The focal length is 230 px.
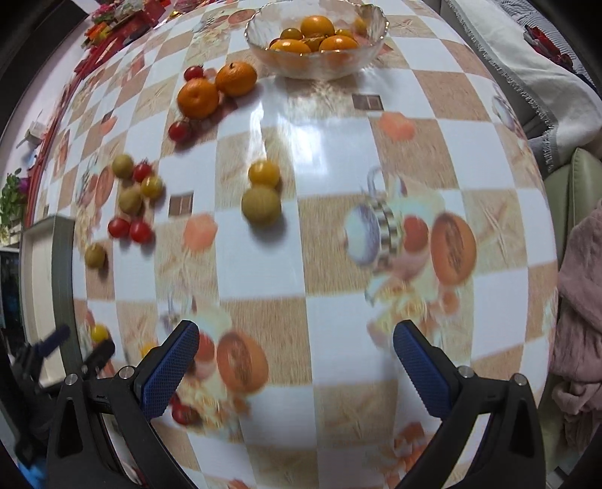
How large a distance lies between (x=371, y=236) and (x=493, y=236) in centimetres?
11.6

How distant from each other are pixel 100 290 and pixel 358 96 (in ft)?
1.132

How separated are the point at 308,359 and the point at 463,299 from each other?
0.133 m

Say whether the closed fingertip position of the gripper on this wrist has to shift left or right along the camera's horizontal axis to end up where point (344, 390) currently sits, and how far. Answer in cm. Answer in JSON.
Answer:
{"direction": "right", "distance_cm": 3.7}

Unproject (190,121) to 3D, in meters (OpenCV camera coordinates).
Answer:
(-0.110, -0.141, 0.194)

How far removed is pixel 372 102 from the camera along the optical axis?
168 millimetres

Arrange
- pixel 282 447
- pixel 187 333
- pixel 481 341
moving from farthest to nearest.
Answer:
pixel 282 447
pixel 481 341
pixel 187 333

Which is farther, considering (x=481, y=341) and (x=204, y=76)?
(x=204, y=76)

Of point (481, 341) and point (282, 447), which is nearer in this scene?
point (481, 341)

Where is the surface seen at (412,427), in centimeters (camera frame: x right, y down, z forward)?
(10.4, 15.2, 14.5)

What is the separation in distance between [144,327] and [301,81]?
289 millimetres

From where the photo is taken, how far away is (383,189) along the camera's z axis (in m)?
0.163

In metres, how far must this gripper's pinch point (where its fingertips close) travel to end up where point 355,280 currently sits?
0.057

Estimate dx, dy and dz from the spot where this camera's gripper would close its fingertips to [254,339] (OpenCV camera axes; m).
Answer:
(-0.033, 0.028, 0.041)

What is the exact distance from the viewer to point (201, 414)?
6.85 inches

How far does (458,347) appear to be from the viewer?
14.4 cm

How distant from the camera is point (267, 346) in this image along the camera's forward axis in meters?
0.169

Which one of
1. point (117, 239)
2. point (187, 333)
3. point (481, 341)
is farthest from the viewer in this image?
point (117, 239)

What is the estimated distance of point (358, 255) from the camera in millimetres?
163

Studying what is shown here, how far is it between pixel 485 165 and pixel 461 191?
1.85 inches

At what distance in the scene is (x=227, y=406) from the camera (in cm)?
17.1

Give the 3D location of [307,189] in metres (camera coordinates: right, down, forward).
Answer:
(0.009, -0.051, 0.172)

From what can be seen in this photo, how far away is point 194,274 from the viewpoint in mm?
181

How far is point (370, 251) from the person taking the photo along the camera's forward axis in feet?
0.532

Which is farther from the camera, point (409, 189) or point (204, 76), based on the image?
point (204, 76)

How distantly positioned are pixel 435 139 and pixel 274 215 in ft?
0.512

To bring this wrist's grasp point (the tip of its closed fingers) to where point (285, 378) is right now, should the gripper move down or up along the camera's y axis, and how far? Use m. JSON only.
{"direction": "down", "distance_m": 0.060}
